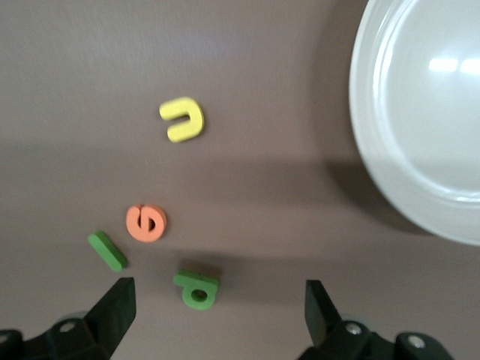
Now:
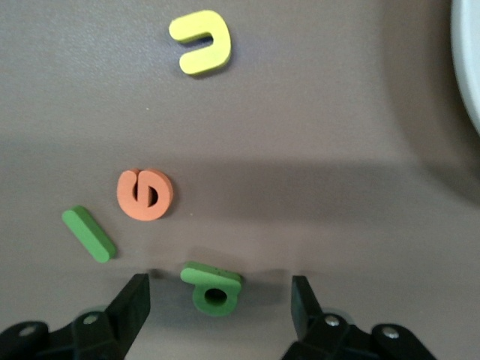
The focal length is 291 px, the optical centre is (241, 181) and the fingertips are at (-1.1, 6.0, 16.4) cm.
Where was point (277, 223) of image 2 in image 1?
[243, 240]
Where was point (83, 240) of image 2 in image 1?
[103, 255]
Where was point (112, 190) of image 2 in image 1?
[123, 219]
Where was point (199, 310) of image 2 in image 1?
[188, 305]
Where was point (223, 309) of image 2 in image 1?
[204, 304]
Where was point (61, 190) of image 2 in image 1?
[87, 219]
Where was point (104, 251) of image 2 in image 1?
[118, 263]
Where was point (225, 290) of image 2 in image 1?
[206, 291]
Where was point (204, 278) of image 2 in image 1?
[190, 282]
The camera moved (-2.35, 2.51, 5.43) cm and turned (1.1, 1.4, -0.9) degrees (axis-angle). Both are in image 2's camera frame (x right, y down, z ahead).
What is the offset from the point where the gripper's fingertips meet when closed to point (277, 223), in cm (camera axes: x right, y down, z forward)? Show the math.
Same point in image 1: (243, 240)
Lens distortion: small
Corrected for the turn = (243, 240) rotated by (-1.1, -1.4, 0.9) degrees = (235, 246)
Disparity in x = 235 - 277 = -42 px
Pixels from centre = 235 - 241 = -6 px
Depth = (focal length × move right - pixels from centre × move ahead) / disparity = (291 × (-2.35) - (-6) × 5.43) / (-42) = (-683.85 - (-32.58)) / (-42) = -651.27 / (-42) = 15.5 cm
Right of the camera = (x - centre x) × depth / focal length = (277 - 241) × 15.5 / 291 = 1.9 cm
Down from the camera = (y - centre y) × depth / focal length = (223 - 181) × 15.5 / 291 = 2.2 cm
Offset = (right, down, depth) - fingertips = (1.9, 2.2, 15.5) - (-1.1, 6.0, 16.4) = (3.0, -3.8, -0.9) cm
Between the fingers? no
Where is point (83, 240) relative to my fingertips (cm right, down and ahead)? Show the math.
Same point in image 1: (103, 255)
Lens distortion: small
Corrected for the turn = (103, 255) rotated by (-1.1, -1.4, 0.9) degrees = (92, 260)
Disparity in y = 260 - 240 = 20 px
Pixels from centre = 260 - 181 = 79 px
Depth = (focal length × move down - pixels from centre × move ahead) / disparity = (291 × 2.51 - 79 × 5.43) / 20 = (730.41 - 428.97) / 20 = 301.44 / 20 = 15.1 cm
Right of the camera = (x - centre x) × depth / focal length = (83 - 241) × 15.1 / 291 = -8.2 cm
Down from the camera = (y - centre y) × depth / focal length = (240 - 181) × 15.1 / 291 = 3.1 cm
Offset = (right, down, depth) - fingertips = (-8.2, 3.1, 15.1) - (-1.1, 6.0, 16.4) = (-7.1, -2.9, -1.3) cm
Between the fingers? no
